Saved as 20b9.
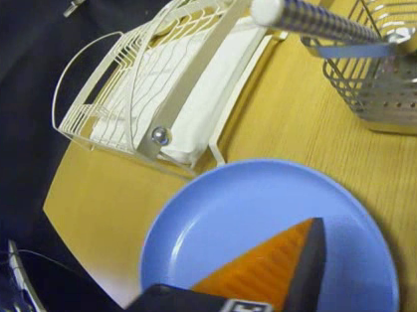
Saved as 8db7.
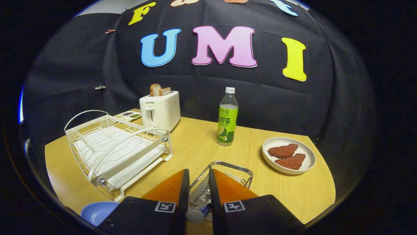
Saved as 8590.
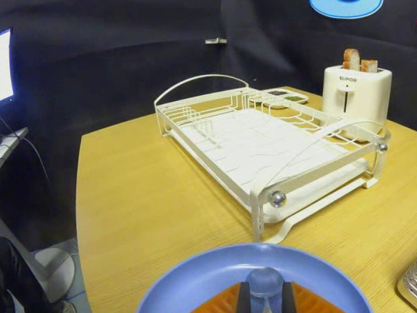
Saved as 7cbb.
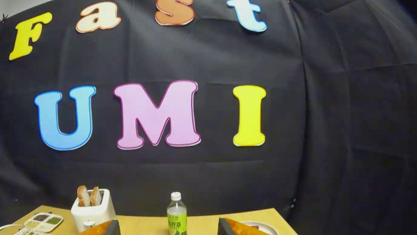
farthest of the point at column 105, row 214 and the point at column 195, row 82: the point at column 195, row 82
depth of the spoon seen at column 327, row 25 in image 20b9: 12cm
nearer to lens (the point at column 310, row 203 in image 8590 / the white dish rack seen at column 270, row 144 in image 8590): the point at column 310, row 203 in image 8590
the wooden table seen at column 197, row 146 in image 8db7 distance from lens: 40cm
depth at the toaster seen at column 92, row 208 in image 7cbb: 45cm
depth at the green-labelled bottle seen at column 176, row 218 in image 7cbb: 49cm
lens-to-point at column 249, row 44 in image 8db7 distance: 49cm
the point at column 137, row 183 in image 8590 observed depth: 41cm
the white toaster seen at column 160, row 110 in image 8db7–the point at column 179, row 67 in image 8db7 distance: 37cm
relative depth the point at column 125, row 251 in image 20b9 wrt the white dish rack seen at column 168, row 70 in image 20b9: -15cm
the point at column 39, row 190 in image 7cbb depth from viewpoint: 64cm
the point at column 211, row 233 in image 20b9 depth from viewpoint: 27cm
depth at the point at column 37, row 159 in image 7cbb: 65cm
